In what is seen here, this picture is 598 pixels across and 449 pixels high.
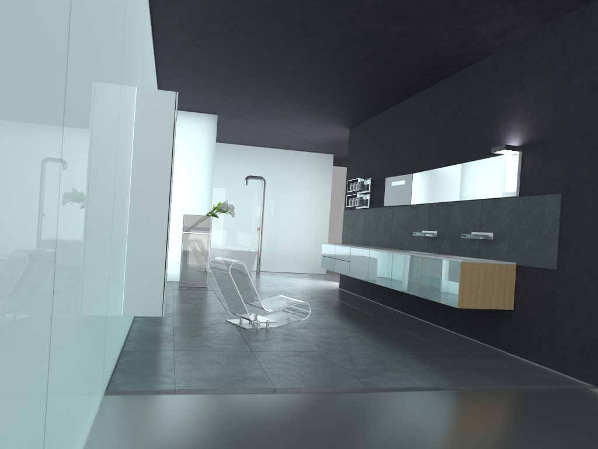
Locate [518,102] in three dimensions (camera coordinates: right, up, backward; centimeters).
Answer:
(265, 161, -626)

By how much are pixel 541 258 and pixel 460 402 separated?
2275mm

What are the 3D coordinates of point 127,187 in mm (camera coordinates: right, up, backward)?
(-1564, 441, -4724)

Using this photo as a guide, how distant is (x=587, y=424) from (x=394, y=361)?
191cm

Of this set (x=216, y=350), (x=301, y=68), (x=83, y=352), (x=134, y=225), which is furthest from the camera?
(x=301, y=68)

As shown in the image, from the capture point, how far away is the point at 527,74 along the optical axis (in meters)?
6.12

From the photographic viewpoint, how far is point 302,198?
16.1 meters

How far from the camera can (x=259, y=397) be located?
402 cm

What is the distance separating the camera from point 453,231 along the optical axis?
7.48 metres

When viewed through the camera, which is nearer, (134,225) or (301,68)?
(134,225)

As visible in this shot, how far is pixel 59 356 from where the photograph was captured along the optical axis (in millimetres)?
2104

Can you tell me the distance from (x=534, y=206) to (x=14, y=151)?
5632 mm

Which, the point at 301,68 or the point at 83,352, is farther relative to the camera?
the point at 301,68

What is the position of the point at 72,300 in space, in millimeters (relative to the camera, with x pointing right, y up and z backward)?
(-1012, -290, -2315)

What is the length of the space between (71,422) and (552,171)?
5213 mm

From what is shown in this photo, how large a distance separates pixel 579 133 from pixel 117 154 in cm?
447

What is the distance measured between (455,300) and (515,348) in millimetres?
916

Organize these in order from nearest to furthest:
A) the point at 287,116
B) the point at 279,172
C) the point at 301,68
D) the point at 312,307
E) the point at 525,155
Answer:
the point at 525,155 < the point at 301,68 < the point at 312,307 < the point at 287,116 < the point at 279,172

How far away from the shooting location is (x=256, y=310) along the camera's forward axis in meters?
8.22

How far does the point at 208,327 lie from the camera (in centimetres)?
654

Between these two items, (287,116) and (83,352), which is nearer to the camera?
(83,352)

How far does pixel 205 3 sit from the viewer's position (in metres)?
5.84

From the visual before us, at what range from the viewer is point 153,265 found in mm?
5072
